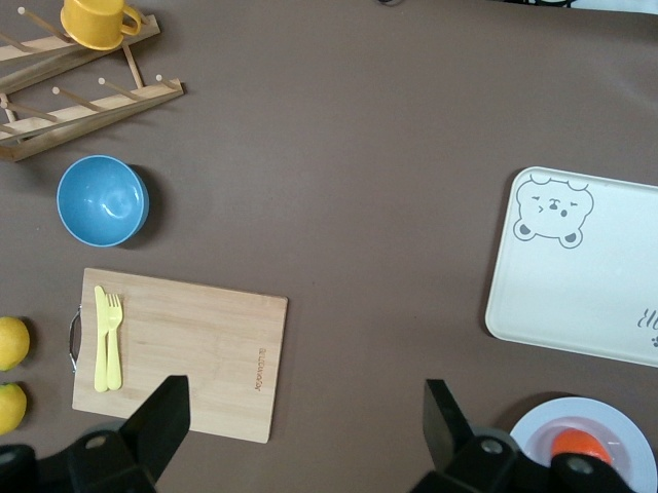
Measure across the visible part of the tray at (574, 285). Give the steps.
Physical span ≈ 26.5 cm
Edges: (569, 350), (599, 178)
Span in pixels = √((599 - 569)² + (350 - 178)²) = 175 px
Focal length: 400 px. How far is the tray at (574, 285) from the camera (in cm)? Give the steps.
Distance = focal length · physical span / span in pixels = 400 · 26.5 / 175 = 60.6 cm
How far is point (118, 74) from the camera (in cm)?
62.5
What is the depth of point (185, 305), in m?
0.629
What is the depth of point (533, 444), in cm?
60.8
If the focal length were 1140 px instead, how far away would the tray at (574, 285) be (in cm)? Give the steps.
Distance = focal length · physical span / span in pixels = 1140 · 26.5 / 175 = 172.6 cm
